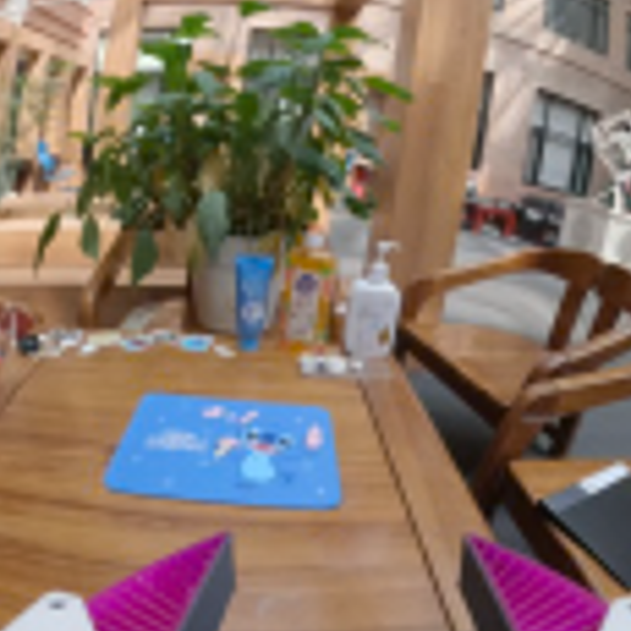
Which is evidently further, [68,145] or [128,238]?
[68,145]

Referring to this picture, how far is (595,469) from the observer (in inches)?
32.76

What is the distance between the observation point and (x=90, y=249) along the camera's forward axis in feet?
4.127

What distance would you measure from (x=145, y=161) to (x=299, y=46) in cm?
58.7

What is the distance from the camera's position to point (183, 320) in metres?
1.473

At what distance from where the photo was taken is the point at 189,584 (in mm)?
115

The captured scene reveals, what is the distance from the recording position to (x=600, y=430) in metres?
1.851

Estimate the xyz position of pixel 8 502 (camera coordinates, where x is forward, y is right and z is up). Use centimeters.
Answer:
(39.6, -32.6, -18.2)

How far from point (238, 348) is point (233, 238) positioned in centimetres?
45.2

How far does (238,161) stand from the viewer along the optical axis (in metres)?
1.208

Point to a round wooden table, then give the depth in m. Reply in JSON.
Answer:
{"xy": [282, 578], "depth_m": 0.371}

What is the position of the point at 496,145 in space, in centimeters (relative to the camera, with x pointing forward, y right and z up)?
(662.2, 268.5, 264.9)

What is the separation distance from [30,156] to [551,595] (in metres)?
7.163

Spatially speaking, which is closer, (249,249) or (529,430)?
(529,430)

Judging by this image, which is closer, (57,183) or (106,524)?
(106,524)

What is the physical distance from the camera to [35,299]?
172.7 cm

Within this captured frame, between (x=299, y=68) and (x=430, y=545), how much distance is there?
1.056 meters

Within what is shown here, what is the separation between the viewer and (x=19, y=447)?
1.579ft
